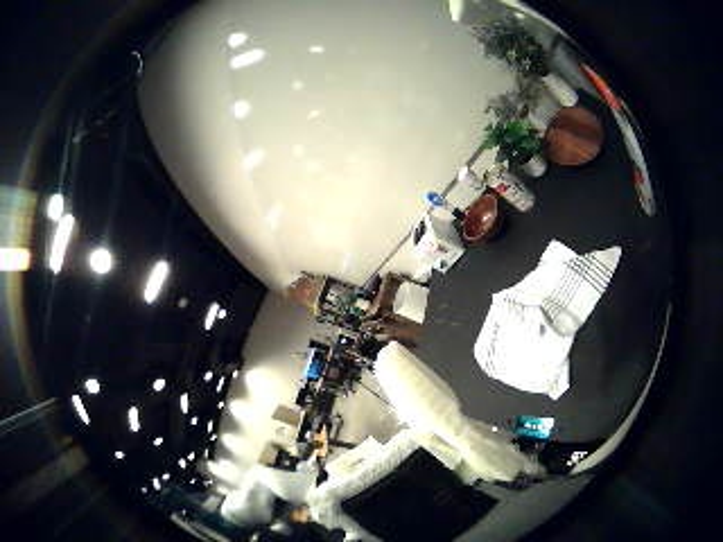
The spot at [258, 168] has a depth from the camera of 3.4 ft.
Judging by eye, the spot at [410, 328] is 5.1 ft from the camera.
The distance from the camera to the spot at [502, 287] is 1.4 ft.
In this photo, of the spot at [362, 421] and the spot at [360, 247], the one closer to the camera is the spot at [360, 247].
The spot at [364, 416] is at a depth of 8.0 ft.
distance from the spot at [258, 168] to the spot at [360, 247] is roughly 3.5 ft
Measured from the camera, the spot at [215, 181] is 5.0 ft away.
